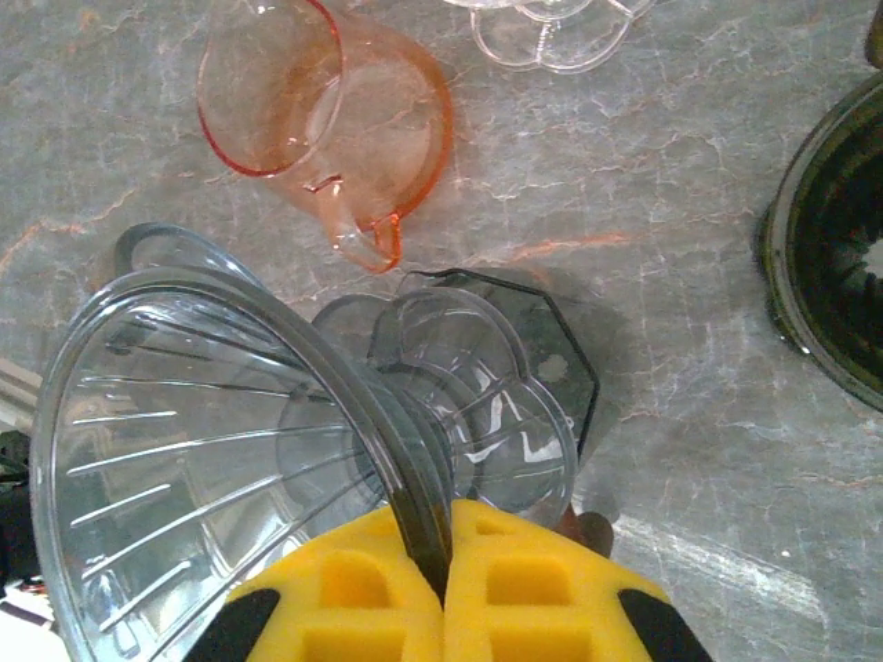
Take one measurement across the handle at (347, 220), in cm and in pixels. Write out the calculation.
Physical size ≈ 4.7 cm
Edge pixels: (316, 199), (401, 256)
Size in pixels = √((401 − 316)² + (256 − 199)²) = 102 px
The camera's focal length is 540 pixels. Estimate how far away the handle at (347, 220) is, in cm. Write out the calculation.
Distance from the camera = focal length × physical size ÷ size in pixels = 540 × 4.7 ÷ 102 = 24.9 cm
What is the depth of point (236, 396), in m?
0.14
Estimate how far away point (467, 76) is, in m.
0.27
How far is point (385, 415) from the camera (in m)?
0.07
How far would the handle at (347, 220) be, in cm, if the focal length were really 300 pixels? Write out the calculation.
Distance from the camera = focal length × physical size ÷ size in pixels = 300 × 4.7 ÷ 102 = 13.8 cm
